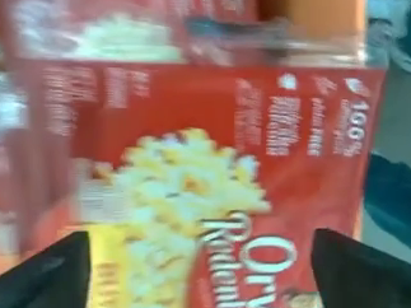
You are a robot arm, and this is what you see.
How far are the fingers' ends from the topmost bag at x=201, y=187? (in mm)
31
